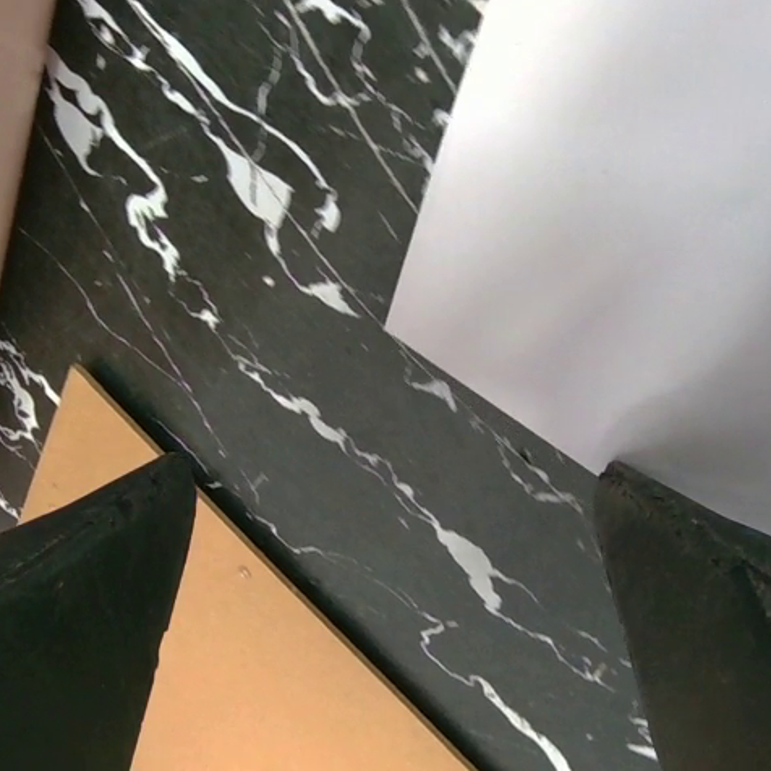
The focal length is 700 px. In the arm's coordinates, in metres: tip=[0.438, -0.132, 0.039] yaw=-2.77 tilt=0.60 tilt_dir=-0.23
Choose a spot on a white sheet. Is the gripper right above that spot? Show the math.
White sheet: at (753, 268)
Going straight down, the gripper lands at: (443, 419)
Offset right in the image: about 0.057 m
Offset up in the image: about 0.050 m
Image right, in the arm's axes = (cos(yaw), sin(yaw)) = (cos(-2.77), sin(-2.77)) = (-0.932, -0.363)
Image up, in the arm's axes = (-sin(yaw), cos(yaw)) = (0.363, -0.932)
Move = offset right * image right + offset up * image up = 0.057 * (-0.932, -0.363) + 0.050 * (0.363, -0.932) = (-0.035, -0.067) m
New position = tip + move = (0.438, -0.132) + (-0.035, -0.067) = (0.403, -0.199) m
Distance to move = sqrt((-0.035)^2 + (-0.067)^2) = 0.076 m
Lined up (within 0.02 m)? 0.076 >= 0.02, so no
